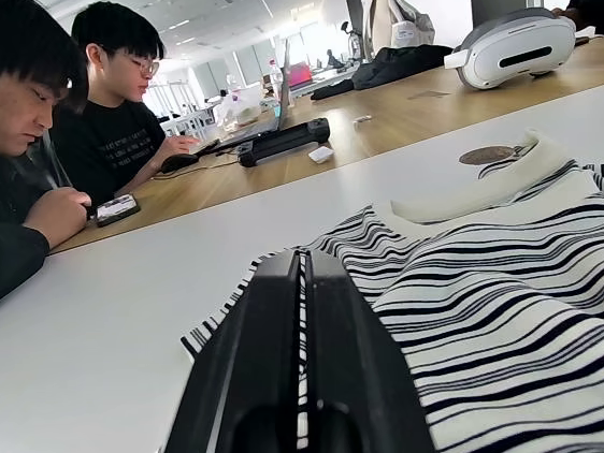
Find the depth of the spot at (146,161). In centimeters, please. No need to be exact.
Estimated at 101 centimeters.
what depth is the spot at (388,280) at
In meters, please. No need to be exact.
0.21 meters.
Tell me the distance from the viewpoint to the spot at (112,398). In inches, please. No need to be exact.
About 8 inches from the camera.
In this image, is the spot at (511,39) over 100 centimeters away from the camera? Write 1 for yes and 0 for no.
0
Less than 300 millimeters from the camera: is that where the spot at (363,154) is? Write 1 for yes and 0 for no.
0
